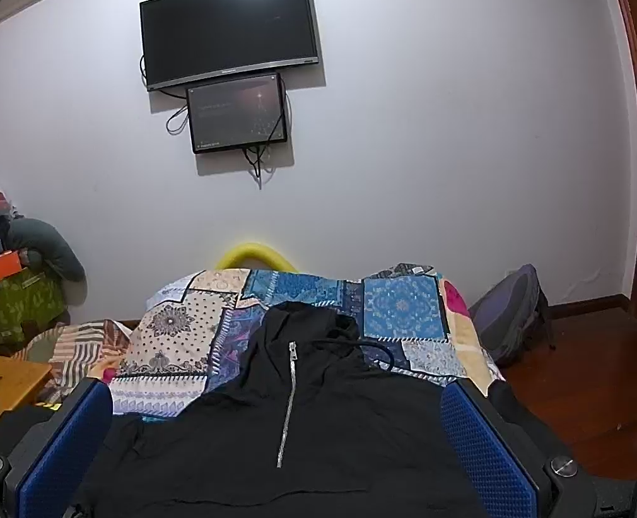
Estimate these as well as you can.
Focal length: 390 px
Q1. Can you tell me whether the surface at (169, 72) or the surface at (132, 443) is closer to the camera? Reply in plain English.
A1. That's the surface at (132, 443).

Q2. Can you tell me whether the surface at (397, 88) or the surface at (306, 376) is closer to the camera? Reply in plain English.
A2. That's the surface at (306, 376).

Q3. Can you tell me whether the surface at (137, 136) or the surface at (418, 285) is closer to the camera? Reply in plain English.
A3. That's the surface at (418, 285).

Q4. depth of the surface at (550, 243)
Reply in plain English.
A4. 1.69 metres, roughly.

Q5. Between the surface at (169, 72) and the surface at (137, 136), how far is it? Reply in plain English.
A5. About 0.32 metres, straight-line.

